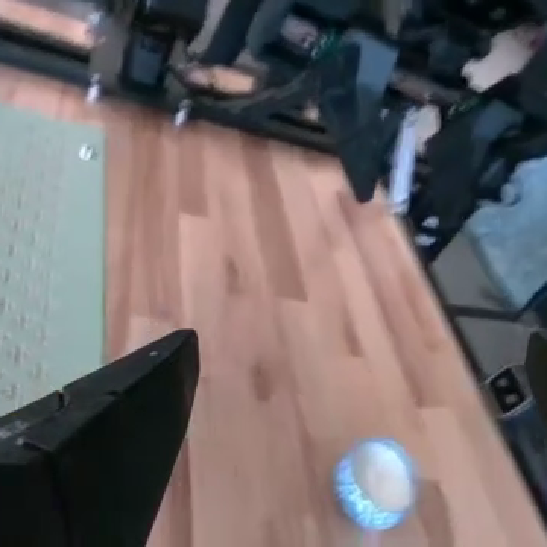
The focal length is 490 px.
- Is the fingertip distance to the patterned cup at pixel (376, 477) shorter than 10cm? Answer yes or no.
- no
